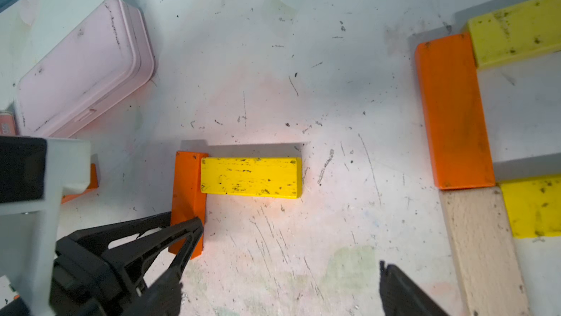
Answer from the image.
Find the gripper displacement, left-right and up-down in the camera view, that aligns it with the pink case at (101, 62). Roughly is fine.
18 centimeters left, then 4 centimeters up.
if the hand moves 6.4 centimeters straight ahead, does it still fall short of the orange block at (444, 57)
Return a boolean.
True
In this camera frame, is the orange block at (444, 57) above or below where the gripper is pointing, i.e. should it move up or down?
Up.
How far is the orange block at (444, 57) laterally from where the fingertips are? Roughly is fine.
11 centimeters right.
By how much, and which way, is the yellow wooden block at (556, 206) off to the side of the gripper? Roughly is fine.
15 centimeters right.
